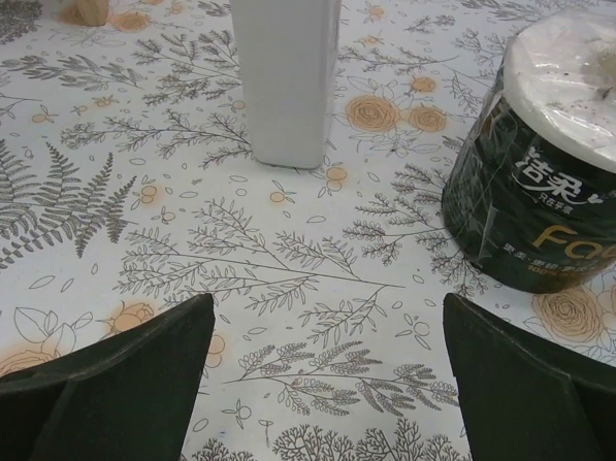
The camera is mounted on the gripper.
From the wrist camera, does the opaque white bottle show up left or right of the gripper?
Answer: I'm going with left.
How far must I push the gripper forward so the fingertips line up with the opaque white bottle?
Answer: About 11.3 centimeters along the axis.
